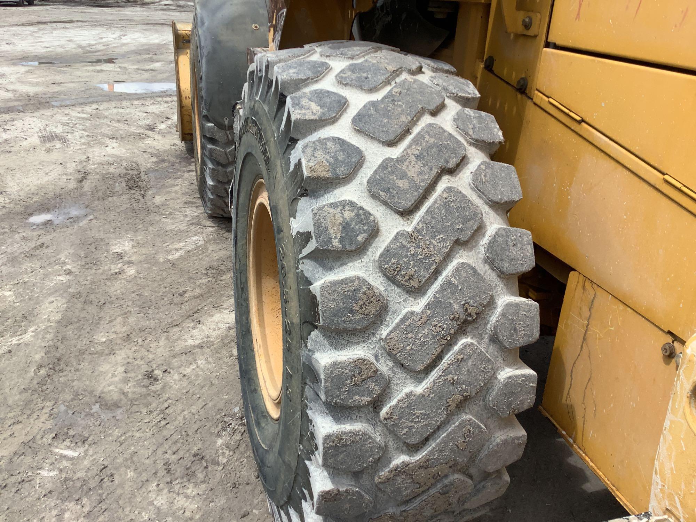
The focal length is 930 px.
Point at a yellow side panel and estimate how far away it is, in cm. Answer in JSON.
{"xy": [609, 387], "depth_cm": 239.6}
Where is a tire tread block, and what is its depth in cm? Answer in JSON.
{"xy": [439, 393], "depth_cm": 231.8}
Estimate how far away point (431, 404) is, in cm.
231.6
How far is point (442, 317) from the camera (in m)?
2.302
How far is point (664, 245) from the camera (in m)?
2.195
